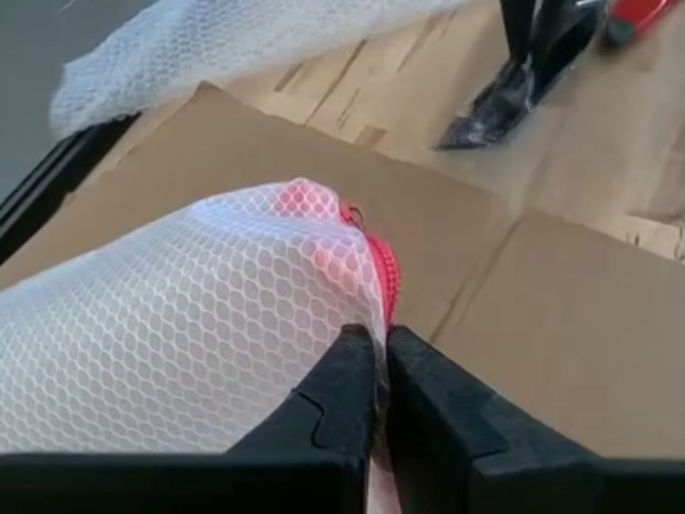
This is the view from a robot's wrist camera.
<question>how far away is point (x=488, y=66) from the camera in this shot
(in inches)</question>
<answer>I'd say 16.2 inches.</answer>
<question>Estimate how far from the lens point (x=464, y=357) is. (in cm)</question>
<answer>Somewhere near 28.4 centimeters.</answer>
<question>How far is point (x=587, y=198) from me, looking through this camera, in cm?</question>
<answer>Close to 33.3 centimeters.</answer>
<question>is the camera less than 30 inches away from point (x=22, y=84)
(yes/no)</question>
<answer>No</answer>
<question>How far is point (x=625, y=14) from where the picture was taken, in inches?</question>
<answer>That's 15.8 inches.</answer>
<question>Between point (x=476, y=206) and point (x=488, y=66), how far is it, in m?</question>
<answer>Best guess: 0.137 meters.</answer>
